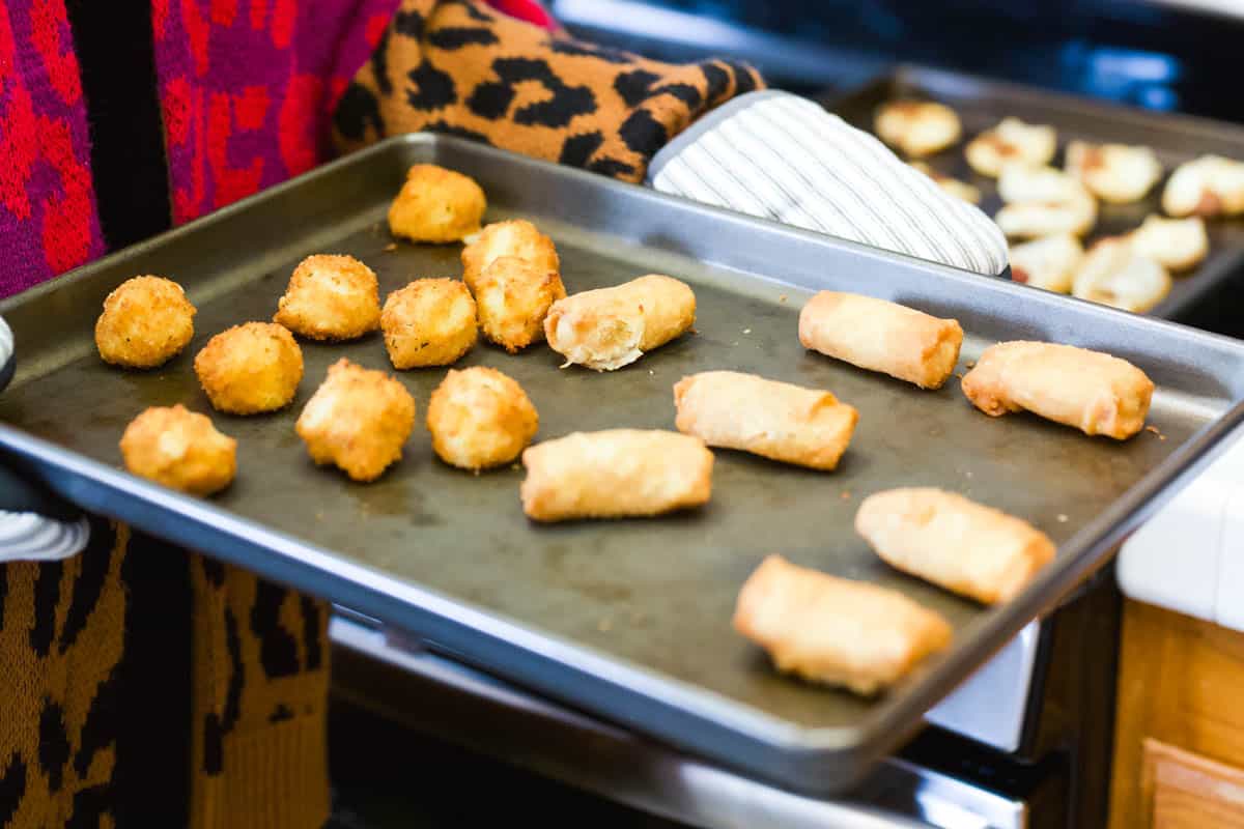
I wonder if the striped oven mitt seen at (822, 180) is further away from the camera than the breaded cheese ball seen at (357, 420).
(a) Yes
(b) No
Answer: (a)
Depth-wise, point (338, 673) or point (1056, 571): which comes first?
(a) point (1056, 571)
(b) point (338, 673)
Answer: (a)
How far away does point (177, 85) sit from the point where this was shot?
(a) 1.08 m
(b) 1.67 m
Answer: (a)
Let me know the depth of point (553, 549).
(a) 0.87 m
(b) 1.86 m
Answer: (a)
